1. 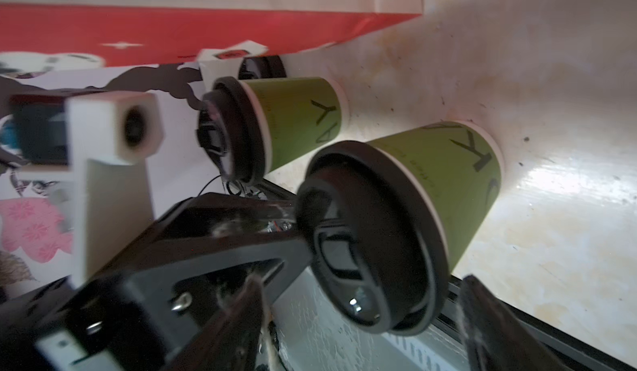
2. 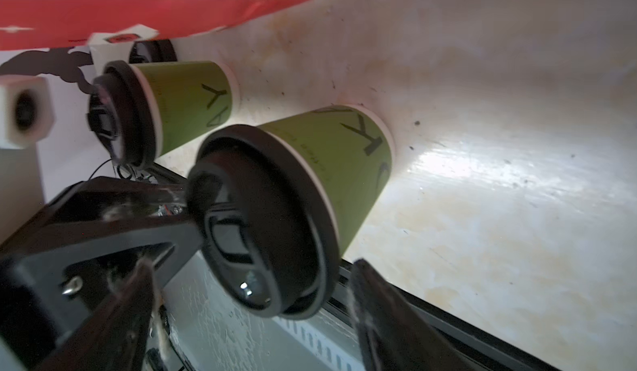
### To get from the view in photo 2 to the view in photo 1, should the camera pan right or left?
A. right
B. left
B

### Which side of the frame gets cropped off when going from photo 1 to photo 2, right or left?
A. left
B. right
A

